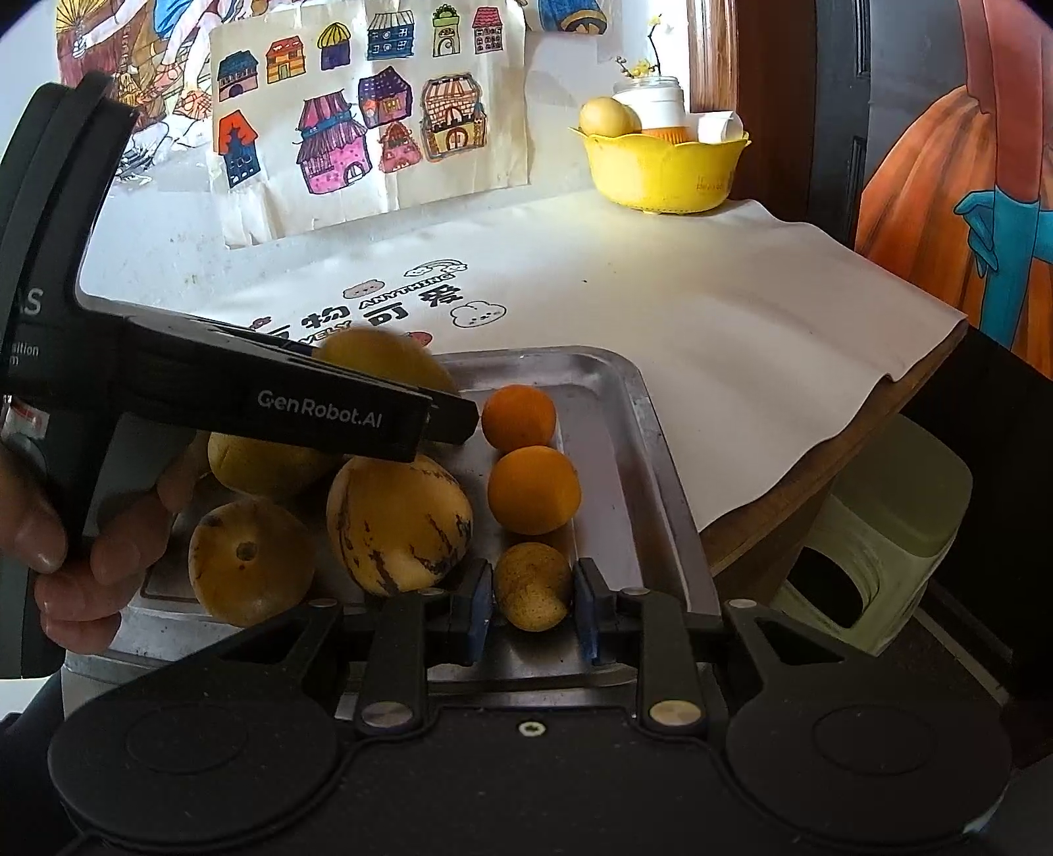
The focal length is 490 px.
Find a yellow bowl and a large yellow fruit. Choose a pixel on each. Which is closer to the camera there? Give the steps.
Yellow bowl: pixel (645, 174), depth ≈ 45.8 cm
Large yellow fruit: pixel (400, 521), depth ≈ 15.1 cm
Depths: 15.1 < 45.8
Answer: large yellow fruit
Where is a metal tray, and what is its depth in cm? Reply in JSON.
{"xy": [634, 524], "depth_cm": 19.2}
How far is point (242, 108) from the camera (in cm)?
33.5
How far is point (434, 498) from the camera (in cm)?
16.0
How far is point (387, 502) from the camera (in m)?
0.151
